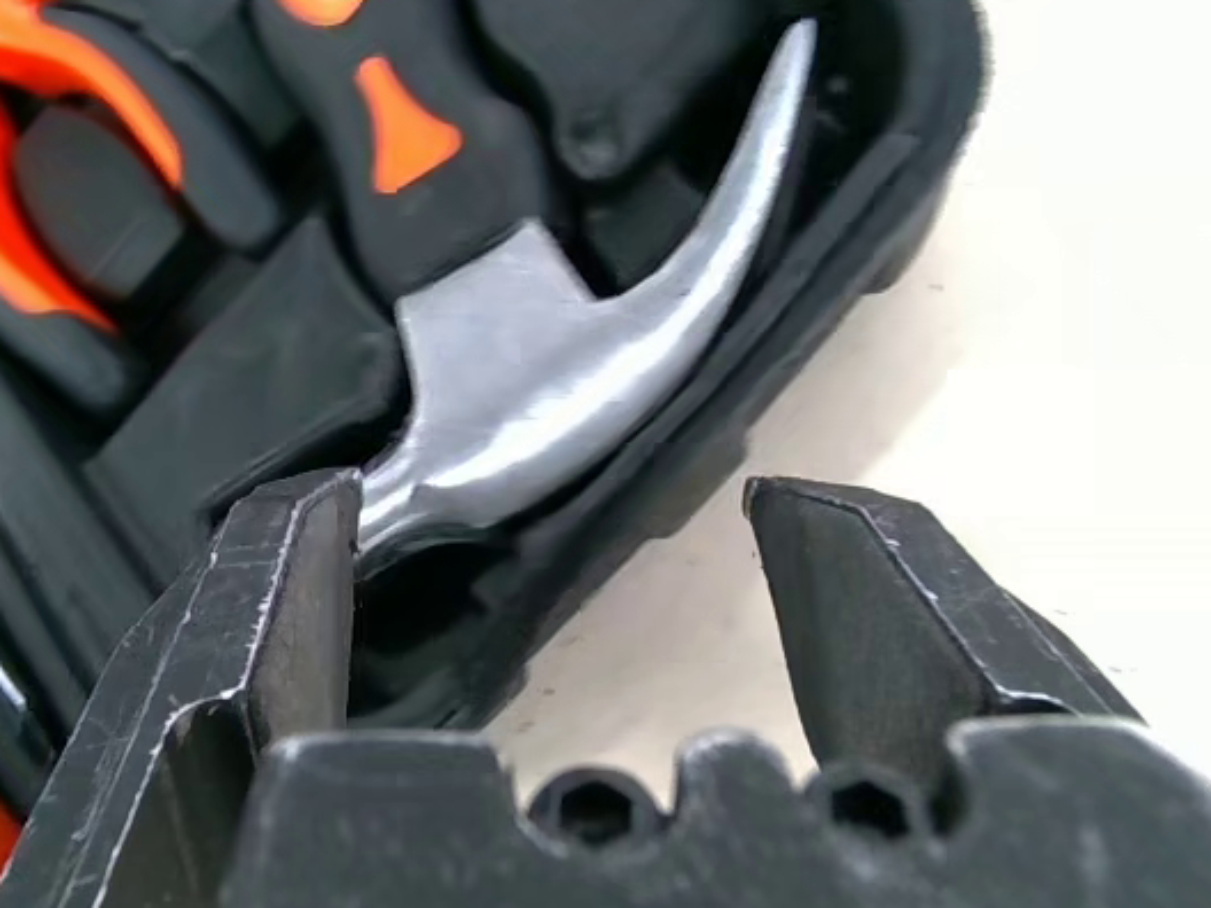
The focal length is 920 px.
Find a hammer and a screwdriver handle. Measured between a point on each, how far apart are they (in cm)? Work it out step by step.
Hammer: at (535, 374), depth ≈ 11.5 cm
Screwdriver handle: at (439, 159), depth ≈ 13.2 cm
Gap in the image plane ≈ 3.5 cm
Depth gap = 13.2 − 11.5 = 1.7 cm
Distance = √(gap in the image plane² + depth gap²) = √(3.5² + 1.7²) = 3.9 cm
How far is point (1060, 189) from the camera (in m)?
0.128
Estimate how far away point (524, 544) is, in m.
0.114
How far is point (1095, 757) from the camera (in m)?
0.057
